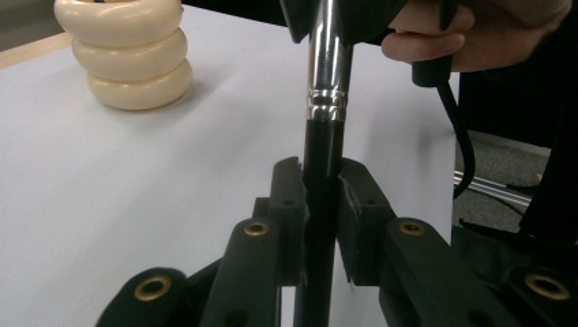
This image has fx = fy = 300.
Find the distance between the black handle located at (x=323, y=143) and the camera. Tell me briefly.
About 8.5 cm from the camera.
distance from camera to the holder located at (x=126, y=57)? Tell me briefly.
Estimated at 25.9 cm.
From the camera, how far is the point at (x=153, y=265)? Tell me briefly.
The camera is 18.4 cm from the point at (x=153, y=265).
